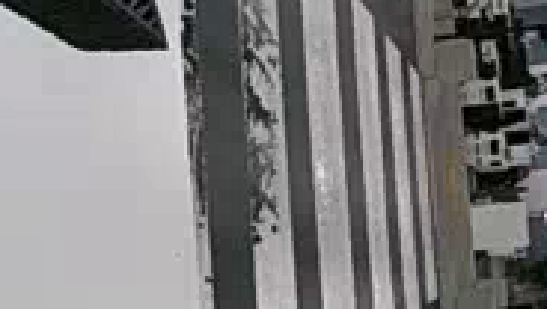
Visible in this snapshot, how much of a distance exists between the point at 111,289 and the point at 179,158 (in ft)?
0.51

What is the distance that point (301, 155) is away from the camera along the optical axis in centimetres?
308.6

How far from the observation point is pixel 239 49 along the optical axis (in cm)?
260.1

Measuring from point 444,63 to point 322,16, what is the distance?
11.128 feet

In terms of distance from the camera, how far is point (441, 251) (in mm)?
6542

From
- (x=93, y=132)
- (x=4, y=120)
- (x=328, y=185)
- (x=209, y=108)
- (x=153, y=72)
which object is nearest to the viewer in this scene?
(x=4, y=120)

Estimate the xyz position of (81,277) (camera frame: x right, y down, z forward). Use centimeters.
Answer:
(-13.5, 9.0, 49.4)

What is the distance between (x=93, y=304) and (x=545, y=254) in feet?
44.25

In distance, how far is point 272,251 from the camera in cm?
264.5

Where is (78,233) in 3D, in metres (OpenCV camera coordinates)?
(-0.137, 0.058, 0.497)

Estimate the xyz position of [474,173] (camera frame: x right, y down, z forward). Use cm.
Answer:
(299.4, 27.6, 932.6)

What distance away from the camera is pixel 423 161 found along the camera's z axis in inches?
241.37

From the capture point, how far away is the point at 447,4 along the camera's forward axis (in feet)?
25.31

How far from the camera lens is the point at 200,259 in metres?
2.14

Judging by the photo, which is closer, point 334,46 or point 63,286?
point 63,286

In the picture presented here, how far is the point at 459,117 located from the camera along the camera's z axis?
8.02 metres

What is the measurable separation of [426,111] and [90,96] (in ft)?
20.83

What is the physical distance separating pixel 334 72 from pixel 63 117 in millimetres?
3274

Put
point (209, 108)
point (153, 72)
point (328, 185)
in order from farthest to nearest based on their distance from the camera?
point (328, 185), point (209, 108), point (153, 72)

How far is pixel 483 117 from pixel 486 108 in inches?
5.24

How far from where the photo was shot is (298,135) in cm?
309.0

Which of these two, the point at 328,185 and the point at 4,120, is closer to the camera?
the point at 4,120

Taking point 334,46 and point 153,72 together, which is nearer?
point 153,72
